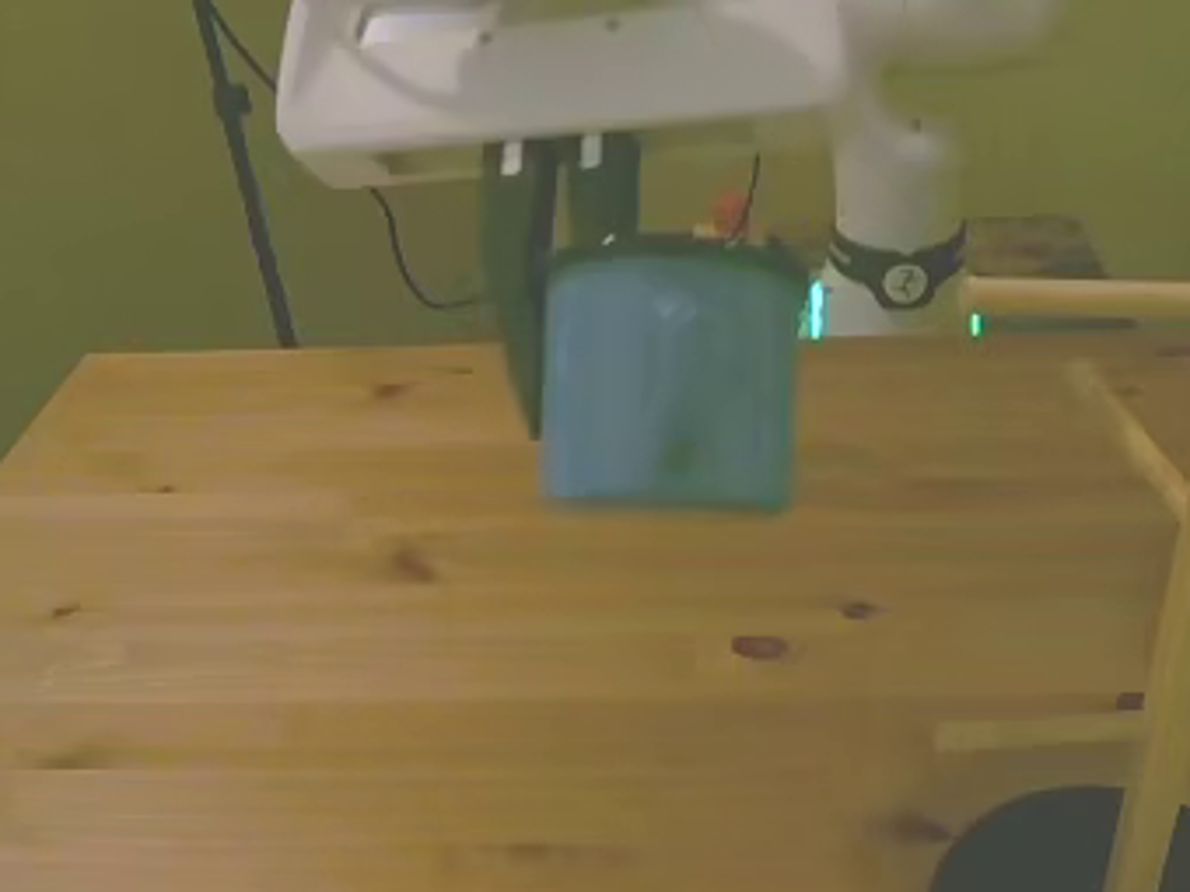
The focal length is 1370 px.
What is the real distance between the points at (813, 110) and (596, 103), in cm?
7.2
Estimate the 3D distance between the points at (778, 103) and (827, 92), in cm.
1.7
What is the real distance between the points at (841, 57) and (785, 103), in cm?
2.4
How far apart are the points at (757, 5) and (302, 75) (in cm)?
16.2
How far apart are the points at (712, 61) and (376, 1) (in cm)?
12.8
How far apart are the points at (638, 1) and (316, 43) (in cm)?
11.7
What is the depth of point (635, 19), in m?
0.45
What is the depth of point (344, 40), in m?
0.48
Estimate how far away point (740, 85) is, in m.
0.44
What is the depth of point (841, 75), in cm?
44.2
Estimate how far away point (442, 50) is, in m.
0.47
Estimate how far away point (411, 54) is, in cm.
47.2
